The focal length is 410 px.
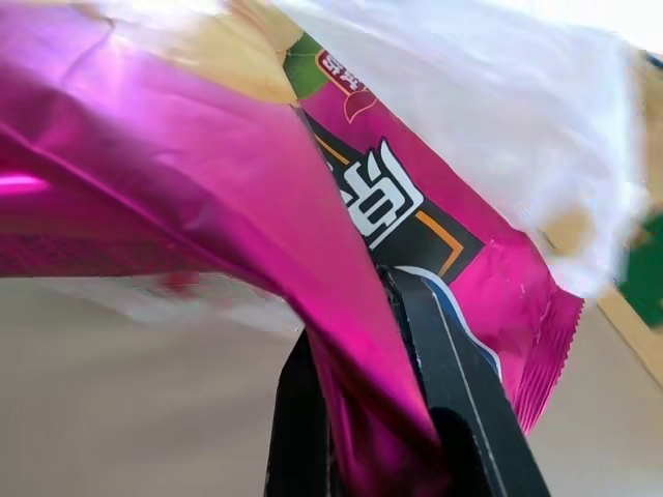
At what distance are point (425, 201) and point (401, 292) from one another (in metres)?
0.048

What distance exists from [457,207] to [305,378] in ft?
0.244

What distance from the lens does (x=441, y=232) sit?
0.110 metres

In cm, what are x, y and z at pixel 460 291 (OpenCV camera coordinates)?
(3.5, 1.1, 10.5)

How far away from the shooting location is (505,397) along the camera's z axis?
6.0cm

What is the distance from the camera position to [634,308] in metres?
0.290

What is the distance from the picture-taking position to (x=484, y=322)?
10.7 centimetres

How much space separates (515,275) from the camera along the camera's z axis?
0.114 meters

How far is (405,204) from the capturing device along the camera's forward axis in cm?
11.1

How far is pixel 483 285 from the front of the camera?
0.358 ft

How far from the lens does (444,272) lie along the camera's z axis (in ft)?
0.347

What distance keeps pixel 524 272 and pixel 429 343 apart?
2.64 inches

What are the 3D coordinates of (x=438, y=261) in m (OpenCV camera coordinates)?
(0.030, 0.003, 0.107)

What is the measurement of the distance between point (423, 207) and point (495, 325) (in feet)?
0.122

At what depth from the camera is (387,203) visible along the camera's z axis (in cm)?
11.0

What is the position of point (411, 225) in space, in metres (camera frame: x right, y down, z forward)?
(0.023, -0.006, 0.110)
